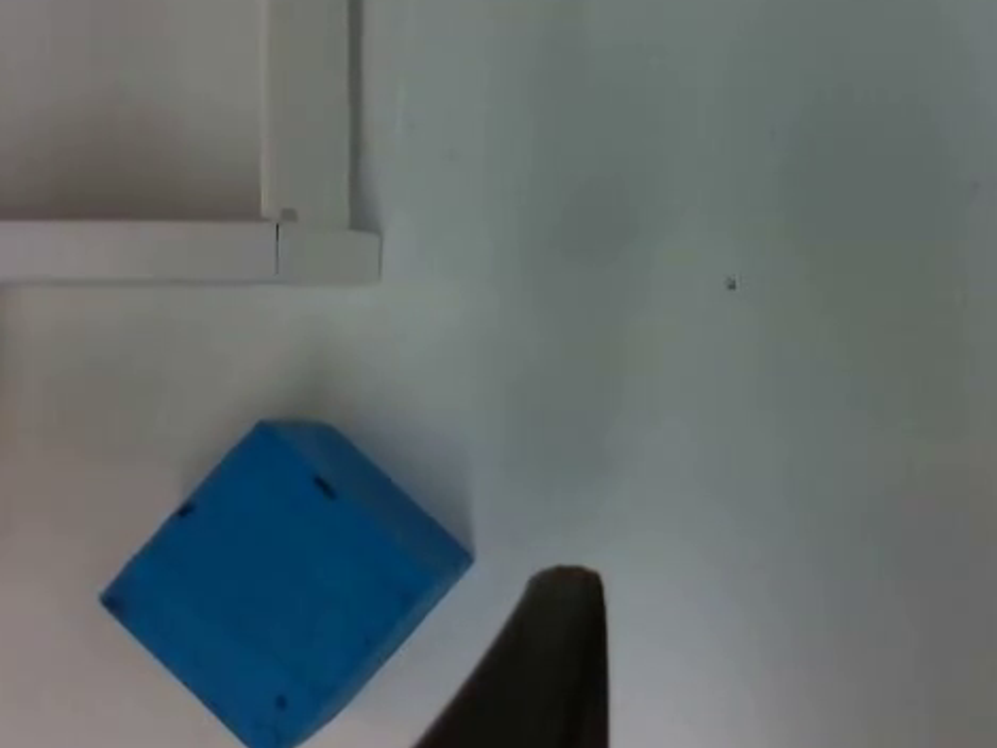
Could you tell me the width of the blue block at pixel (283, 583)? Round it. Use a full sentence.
The width across the blue block at pixel (283, 583) works out to 6 centimeters.

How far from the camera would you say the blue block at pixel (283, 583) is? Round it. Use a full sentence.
The blue block at pixel (283, 583) has a depth from the camera of 26 centimeters.

